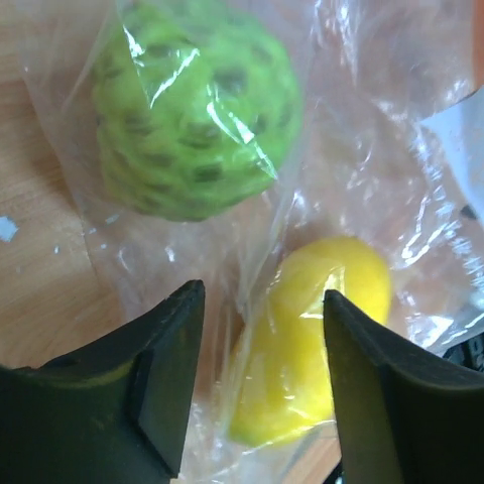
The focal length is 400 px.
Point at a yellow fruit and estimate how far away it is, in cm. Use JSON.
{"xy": [281, 398], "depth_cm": 17.4}
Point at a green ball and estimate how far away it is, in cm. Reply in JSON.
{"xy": [199, 100], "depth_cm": 11.7}
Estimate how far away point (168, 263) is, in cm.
18.3
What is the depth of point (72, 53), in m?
0.154
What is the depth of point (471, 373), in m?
0.073
